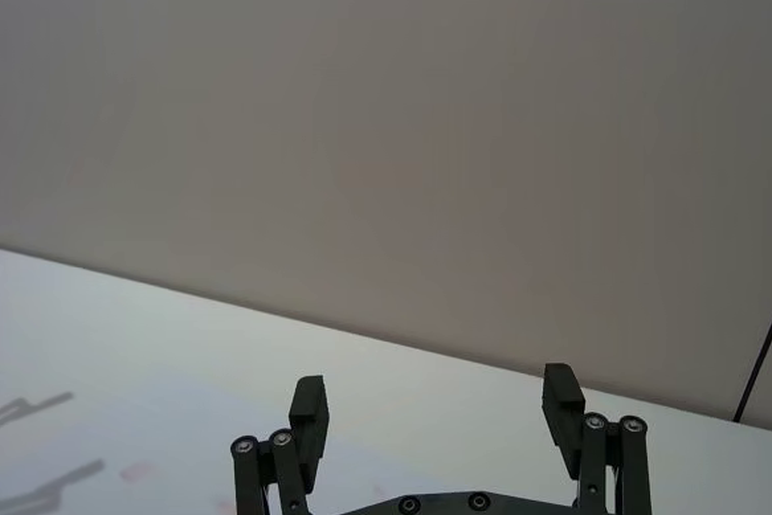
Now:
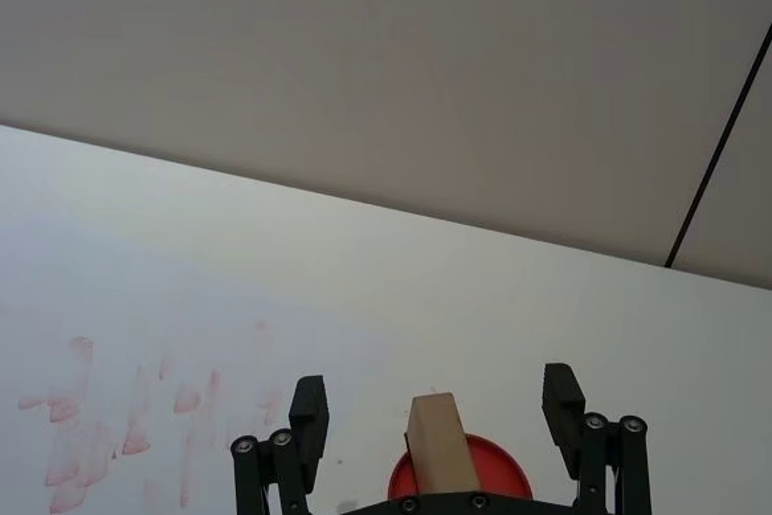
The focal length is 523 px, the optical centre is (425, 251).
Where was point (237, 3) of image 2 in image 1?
[332, 183]
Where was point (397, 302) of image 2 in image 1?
[477, 457]
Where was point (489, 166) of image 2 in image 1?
[550, 321]
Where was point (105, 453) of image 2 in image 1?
out of view
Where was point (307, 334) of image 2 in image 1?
[400, 490]
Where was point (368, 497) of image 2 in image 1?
out of view
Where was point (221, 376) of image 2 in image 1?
out of view
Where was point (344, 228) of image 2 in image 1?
[421, 379]
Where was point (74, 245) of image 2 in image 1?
[188, 398]
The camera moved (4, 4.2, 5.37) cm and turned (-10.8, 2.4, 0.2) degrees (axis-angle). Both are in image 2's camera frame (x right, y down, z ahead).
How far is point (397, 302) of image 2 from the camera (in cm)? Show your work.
In image 1: (477, 457)
Lens distortion: small
Corrected for the turn = (477, 457) rotated by (10.8, -2.4, -0.2) degrees = (453, 349)
Parallax in x = 453 − 397 = 56 px
Pixels from centre = 453 − 425 = 28 px
Depth = (focal length × move right − pixels from centre × move ahead) ÷ parallax = (523 × 4 − 28 × 5.37) ÷ 56 = (2092 − 150.36) ÷ 56 = 1941.64 ÷ 56 = 34.7 cm
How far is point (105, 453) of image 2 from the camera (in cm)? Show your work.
In image 1: out of view, so can't triangulate
Estimated depth ≈ 24.4 cm
